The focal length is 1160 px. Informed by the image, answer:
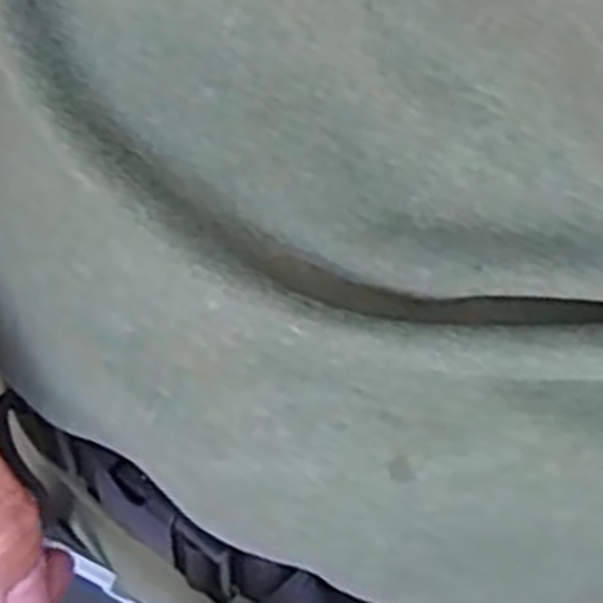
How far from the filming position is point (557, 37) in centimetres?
22.3

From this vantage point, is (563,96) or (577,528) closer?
(563,96)

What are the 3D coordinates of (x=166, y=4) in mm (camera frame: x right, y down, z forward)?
(-32, -69, 270)

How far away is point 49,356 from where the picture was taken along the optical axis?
303mm

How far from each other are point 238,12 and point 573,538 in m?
0.148

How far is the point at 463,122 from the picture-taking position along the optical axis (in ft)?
0.821

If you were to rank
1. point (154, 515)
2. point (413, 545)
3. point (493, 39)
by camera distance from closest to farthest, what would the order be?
point (493, 39) → point (413, 545) → point (154, 515)

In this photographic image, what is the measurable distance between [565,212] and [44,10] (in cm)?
13.3

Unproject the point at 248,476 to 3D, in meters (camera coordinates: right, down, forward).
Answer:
(-0.013, 0.043, 0.283)

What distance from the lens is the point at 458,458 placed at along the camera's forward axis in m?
0.269

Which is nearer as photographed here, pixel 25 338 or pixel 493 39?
pixel 493 39

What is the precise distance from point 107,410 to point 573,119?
134mm

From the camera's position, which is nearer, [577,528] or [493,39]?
[493,39]

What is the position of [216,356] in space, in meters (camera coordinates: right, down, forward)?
(-0.021, 0.013, 0.279)

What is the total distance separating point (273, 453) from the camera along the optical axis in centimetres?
27.7

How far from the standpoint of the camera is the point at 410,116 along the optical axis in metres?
0.253

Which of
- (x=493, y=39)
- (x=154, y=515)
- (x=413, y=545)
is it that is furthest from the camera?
(x=154, y=515)

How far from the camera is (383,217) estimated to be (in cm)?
25.9

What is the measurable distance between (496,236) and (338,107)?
0.147ft

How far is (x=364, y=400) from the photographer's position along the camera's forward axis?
26.7 centimetres

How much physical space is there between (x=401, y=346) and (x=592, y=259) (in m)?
0.044

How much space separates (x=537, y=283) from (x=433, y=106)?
4.3 centimetres

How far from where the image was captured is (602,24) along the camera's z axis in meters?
0.214
